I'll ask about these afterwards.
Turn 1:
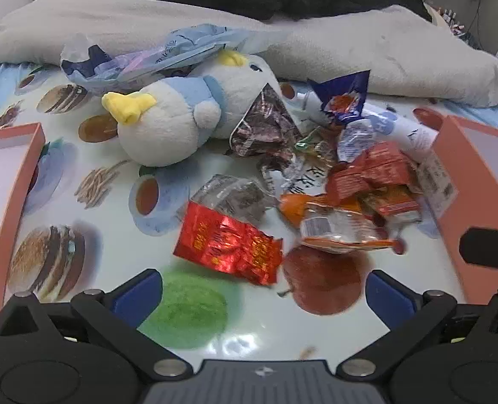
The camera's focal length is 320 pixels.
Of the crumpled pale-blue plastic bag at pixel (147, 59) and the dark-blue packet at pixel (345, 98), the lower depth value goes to the crumpled pale-blue plastic bag.
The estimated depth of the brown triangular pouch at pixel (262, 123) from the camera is 36 centimeters.
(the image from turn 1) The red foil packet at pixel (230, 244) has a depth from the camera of 30 centimeters.
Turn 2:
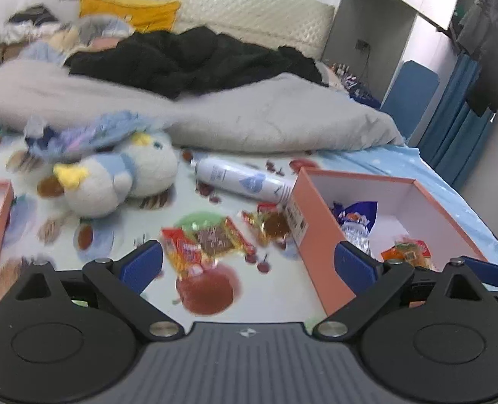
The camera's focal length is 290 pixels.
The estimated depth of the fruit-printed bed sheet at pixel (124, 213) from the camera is 47 centimeters.
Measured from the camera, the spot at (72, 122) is 54 centimeters away.
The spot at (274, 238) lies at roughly 52 centimeters from the camera.
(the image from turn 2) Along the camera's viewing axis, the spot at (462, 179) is 201 centimeters out.
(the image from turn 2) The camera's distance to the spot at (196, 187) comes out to 58 centimeters.
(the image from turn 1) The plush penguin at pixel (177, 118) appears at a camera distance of 31 centimeters.
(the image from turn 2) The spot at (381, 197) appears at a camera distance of 62 centimeters.
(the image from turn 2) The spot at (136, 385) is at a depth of 4 centimeters.
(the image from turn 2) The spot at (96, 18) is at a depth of 104 centimeters.
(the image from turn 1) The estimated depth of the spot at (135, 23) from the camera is 51 centimeters.
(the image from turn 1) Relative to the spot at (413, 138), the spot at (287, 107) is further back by 8 centimeters.
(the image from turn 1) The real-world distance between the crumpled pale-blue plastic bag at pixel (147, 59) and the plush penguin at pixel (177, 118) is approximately 11 centimeters.
